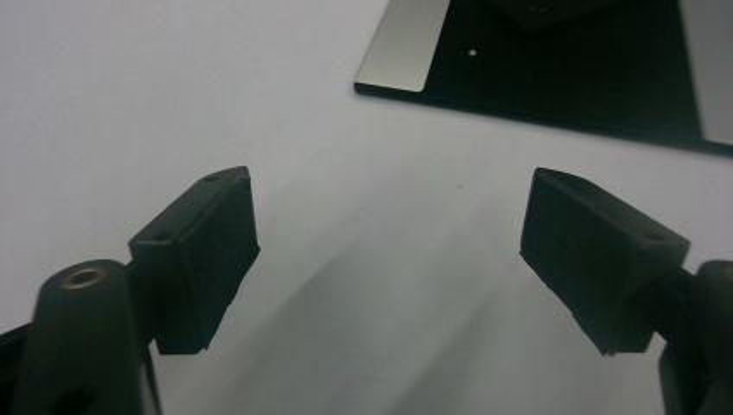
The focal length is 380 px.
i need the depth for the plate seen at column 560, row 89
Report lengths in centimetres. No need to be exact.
16
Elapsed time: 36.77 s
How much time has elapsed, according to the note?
36.77 s
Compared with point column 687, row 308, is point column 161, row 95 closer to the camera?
no
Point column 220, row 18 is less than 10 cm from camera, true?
no
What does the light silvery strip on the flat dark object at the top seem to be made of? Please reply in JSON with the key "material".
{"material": "metal"}
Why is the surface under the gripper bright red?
It isn't red; it's whitish grey.
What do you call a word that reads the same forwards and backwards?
A word that reads the same in both directions is called a palindrome.
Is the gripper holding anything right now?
No, nothing is between its fingers.
